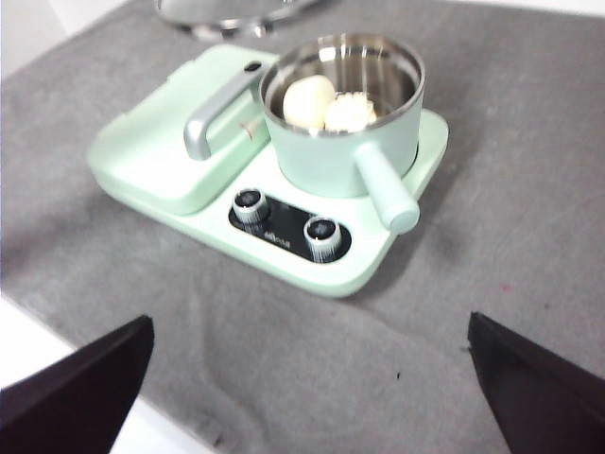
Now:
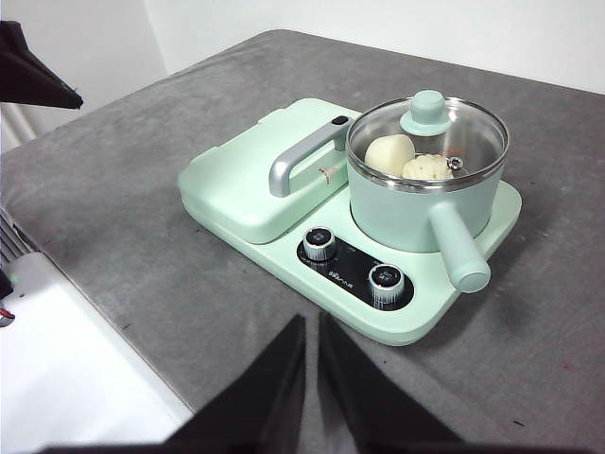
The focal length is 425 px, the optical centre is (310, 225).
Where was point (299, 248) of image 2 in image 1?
[230, 213]
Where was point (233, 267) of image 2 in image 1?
[165, 243]
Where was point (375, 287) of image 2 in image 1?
[312, 241]
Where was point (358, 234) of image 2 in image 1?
[289, 188]
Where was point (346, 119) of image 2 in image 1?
[259, 64]
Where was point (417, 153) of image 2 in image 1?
[337, 93]
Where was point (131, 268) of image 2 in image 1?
[55, 261]
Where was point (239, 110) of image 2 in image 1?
[149, 69]
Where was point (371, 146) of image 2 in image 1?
[288, 93]
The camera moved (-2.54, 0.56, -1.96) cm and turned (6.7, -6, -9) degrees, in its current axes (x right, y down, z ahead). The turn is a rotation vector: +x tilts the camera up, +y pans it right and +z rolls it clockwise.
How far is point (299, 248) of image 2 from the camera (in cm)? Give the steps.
In image 1: (230, 213)
Lens distortion: small
Without the rotation = (230, 213) rotated by (-6.7, 6, 9) degrees = (274, 254)
Shift in x = 274 − 299 = -25 px
Pixels from centre = 274 − 310 = -36 px
Depth = (focal length × move right − pixels from centre × move ahead) ÷ shift = (425 × (-2.54) − (-36) × (-1.96)) ÷ (-25) = (-1079.5 − 70.56) ÷ (-25) = -1150.06 ÷ (-25) = 46.0 cm
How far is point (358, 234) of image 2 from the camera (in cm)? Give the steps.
In image 1: (289, 188)
Lens distortion: small
Without the rotation = (289, 188) rotated by (-6.7, 6, 9) degrees = (336, 238)
Shift in x = 336 − 358 = -22 px
Pixels from centre = 336 − 310 = 26 px
Depth = (focal length × move right − pixels from centre × move ahead) ÷ shift = (425 × (-2.54) − 26 × (-1.96)) ÷ (-22) = (-1079.5 − (-50.96)) ÷ (-22) = -1028.54 ÷ (-22) = 46.8 cm
